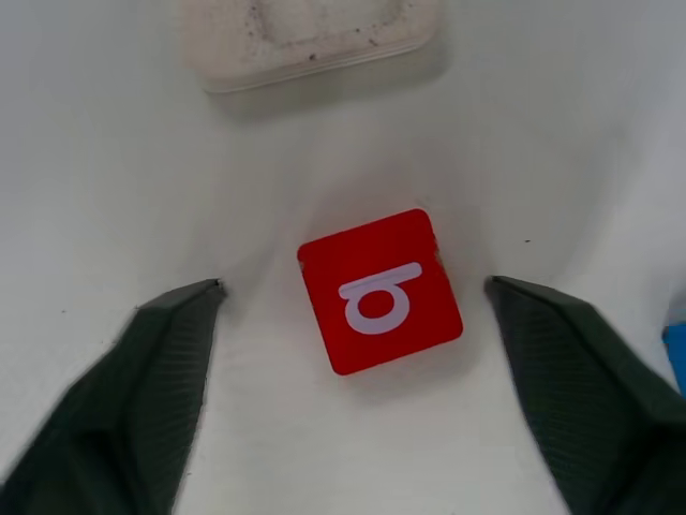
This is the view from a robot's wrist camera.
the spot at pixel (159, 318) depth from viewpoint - 7.3 cm
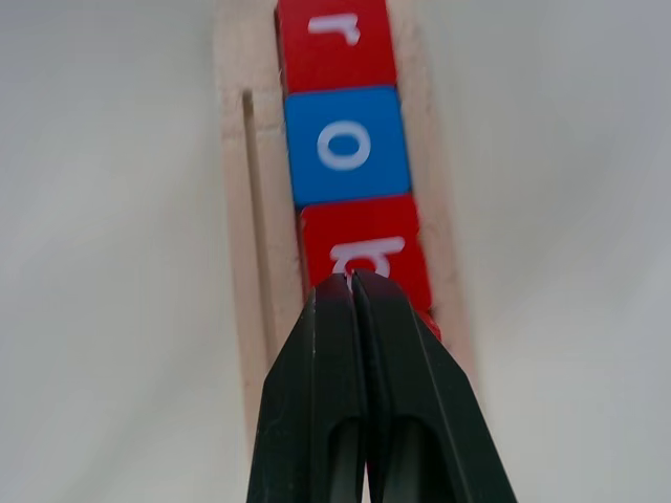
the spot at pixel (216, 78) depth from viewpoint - 12.0 cm
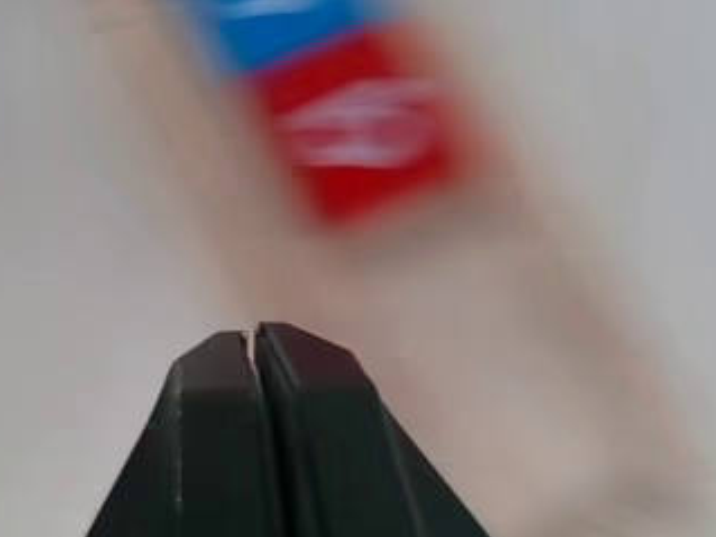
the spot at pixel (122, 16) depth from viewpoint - 17.8 cm
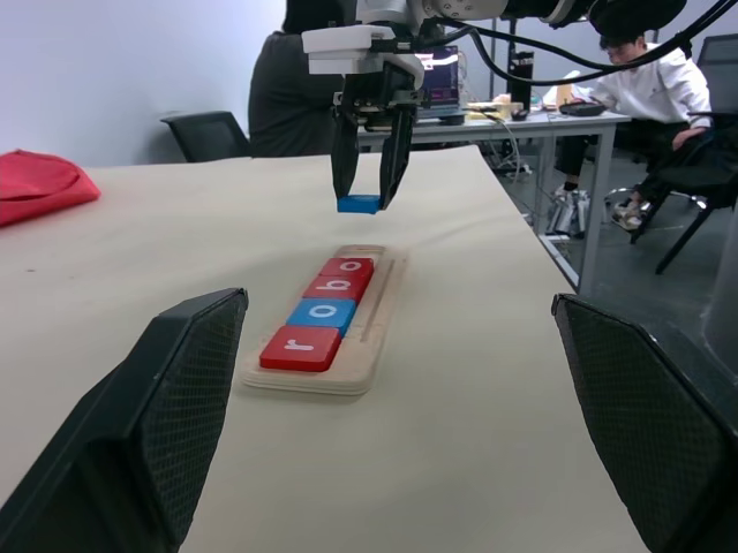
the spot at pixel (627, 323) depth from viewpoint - 7.3 cm
